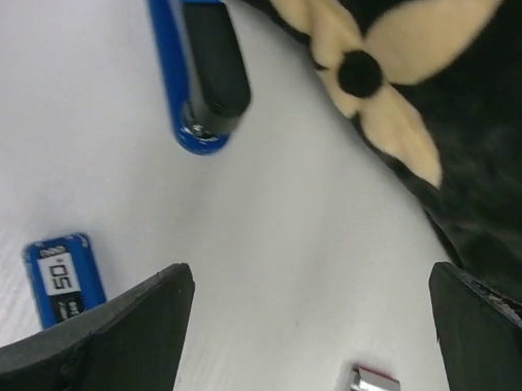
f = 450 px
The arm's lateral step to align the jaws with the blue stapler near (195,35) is 5.8cm left.
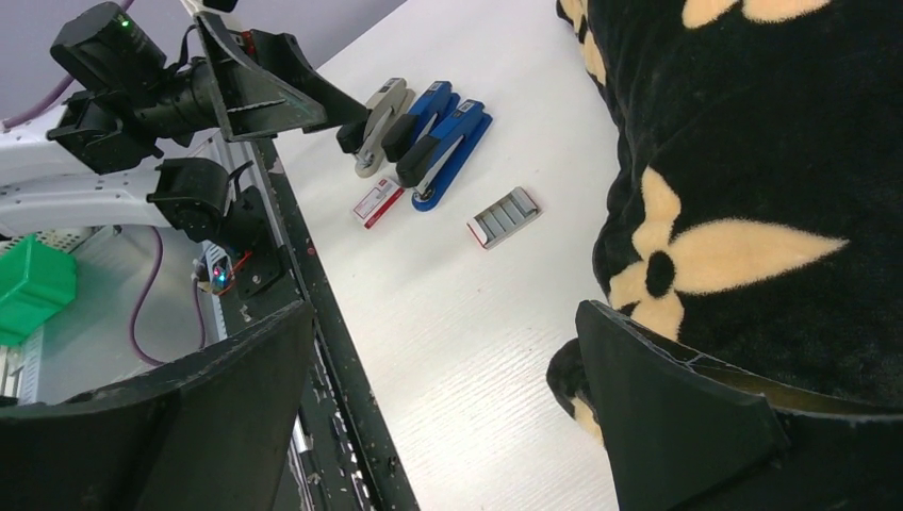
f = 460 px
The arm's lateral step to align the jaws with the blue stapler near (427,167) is 2.4cm left.
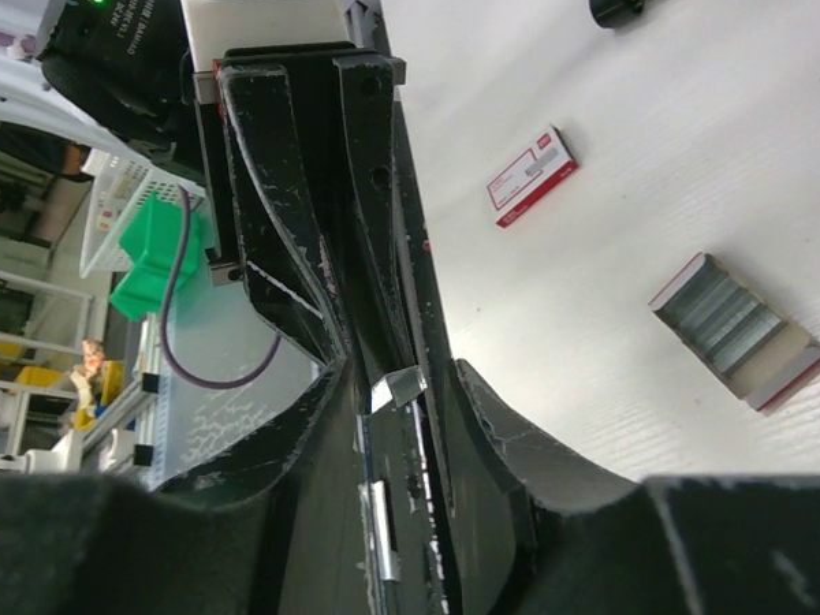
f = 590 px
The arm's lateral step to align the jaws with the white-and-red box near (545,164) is 9.7cm right.
